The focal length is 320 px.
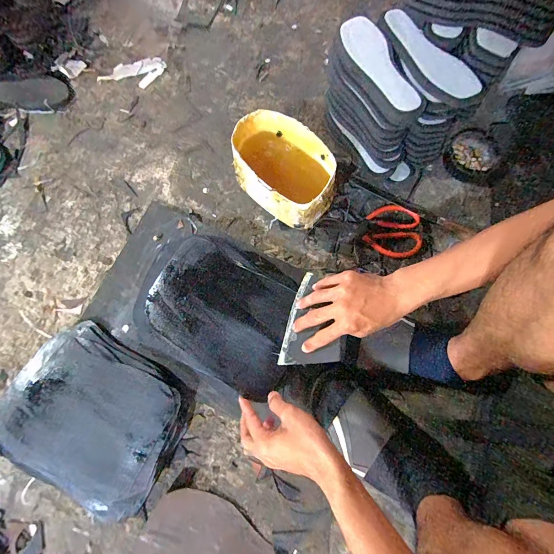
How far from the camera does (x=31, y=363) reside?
1.778ft

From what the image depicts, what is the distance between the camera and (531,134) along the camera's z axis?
26.68 inches

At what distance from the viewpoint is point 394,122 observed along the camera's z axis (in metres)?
0.555

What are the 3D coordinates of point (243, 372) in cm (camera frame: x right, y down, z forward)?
(-5.2, 14.9, 50.9)

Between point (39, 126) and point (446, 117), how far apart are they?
829 mm

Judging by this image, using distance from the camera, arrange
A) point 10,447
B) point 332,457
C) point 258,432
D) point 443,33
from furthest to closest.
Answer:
1. point 443,33
2. point 10,447
3. point 258,432
4. point 332,457

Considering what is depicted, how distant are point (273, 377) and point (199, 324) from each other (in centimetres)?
14.5

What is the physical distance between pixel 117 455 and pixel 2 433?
18.5cm

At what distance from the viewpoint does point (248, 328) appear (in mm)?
518

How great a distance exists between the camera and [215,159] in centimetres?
68.1

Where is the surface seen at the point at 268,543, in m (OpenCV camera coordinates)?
(-0.013, 0.403, 0.500)

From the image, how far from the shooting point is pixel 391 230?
2.016ft

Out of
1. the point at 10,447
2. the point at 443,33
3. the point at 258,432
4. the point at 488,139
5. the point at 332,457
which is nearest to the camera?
the point at 332,457

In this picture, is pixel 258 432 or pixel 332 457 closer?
pixel 332 457

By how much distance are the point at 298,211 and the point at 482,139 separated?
18.21 inches

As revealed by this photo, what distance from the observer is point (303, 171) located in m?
0.612

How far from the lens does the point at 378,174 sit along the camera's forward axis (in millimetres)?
645

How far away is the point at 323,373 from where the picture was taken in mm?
529

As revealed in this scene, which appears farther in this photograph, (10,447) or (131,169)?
(131,169)

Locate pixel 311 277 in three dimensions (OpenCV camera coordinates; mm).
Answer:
(56, 0, 521)

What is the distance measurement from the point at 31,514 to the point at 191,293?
0.448 metres

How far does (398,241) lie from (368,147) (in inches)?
7.57

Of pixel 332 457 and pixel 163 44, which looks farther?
pixel 163 44
